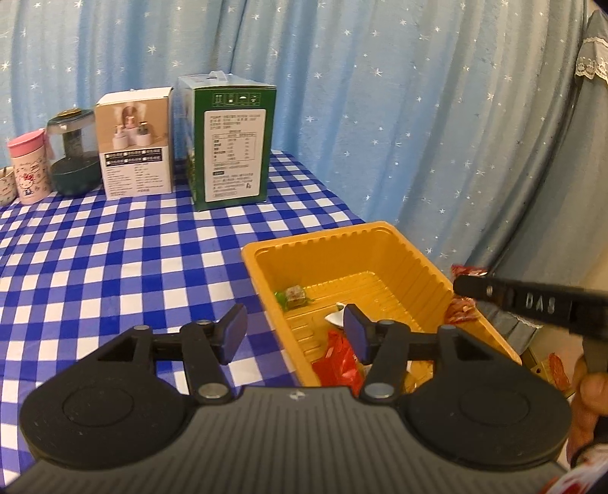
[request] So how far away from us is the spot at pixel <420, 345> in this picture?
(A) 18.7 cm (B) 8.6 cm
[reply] (B) 8.6 cm
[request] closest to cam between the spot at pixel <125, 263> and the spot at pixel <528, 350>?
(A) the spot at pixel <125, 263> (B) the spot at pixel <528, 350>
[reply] (A) the spot at pixel <125, 263>
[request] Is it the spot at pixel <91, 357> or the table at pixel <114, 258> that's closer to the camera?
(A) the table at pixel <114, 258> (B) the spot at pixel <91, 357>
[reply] (B) the spot at pixel <91, 357>
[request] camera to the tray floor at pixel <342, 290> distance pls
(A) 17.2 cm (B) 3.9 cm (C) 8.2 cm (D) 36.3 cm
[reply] (D) 36.3 cm
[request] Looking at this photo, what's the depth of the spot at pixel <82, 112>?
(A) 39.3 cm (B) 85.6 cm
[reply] (A) 39.3 cm
